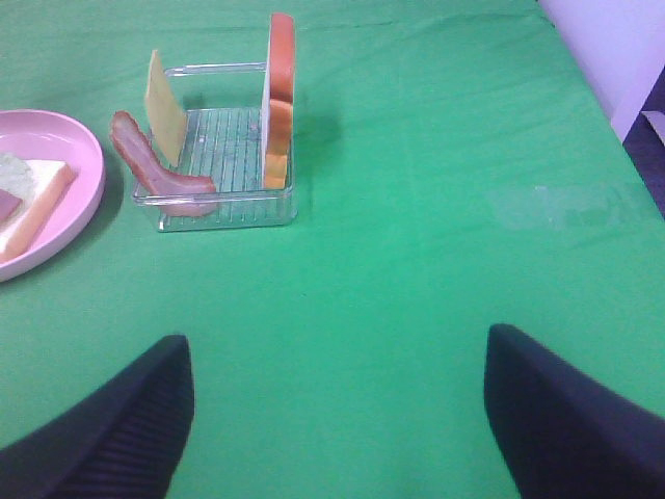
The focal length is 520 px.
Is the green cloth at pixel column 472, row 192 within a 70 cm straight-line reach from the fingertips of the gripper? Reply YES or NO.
YES.

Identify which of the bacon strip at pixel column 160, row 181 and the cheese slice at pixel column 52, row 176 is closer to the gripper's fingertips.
The bacon strip.

